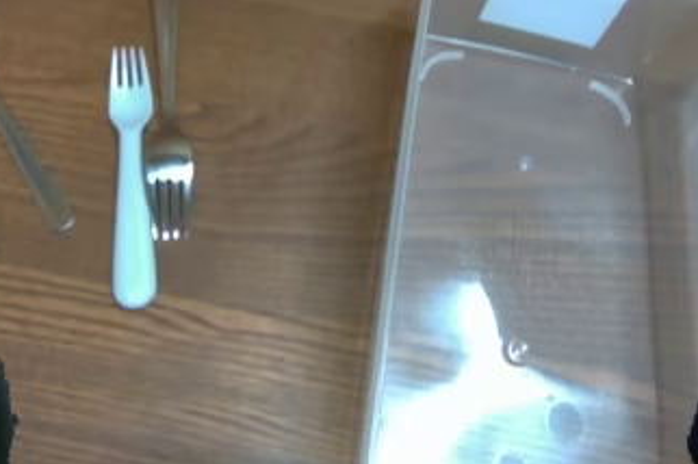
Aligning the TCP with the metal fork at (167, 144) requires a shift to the left.
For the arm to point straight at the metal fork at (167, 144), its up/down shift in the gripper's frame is 10.9 centimetres down.
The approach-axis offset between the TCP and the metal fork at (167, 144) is 30.2 centimetres.
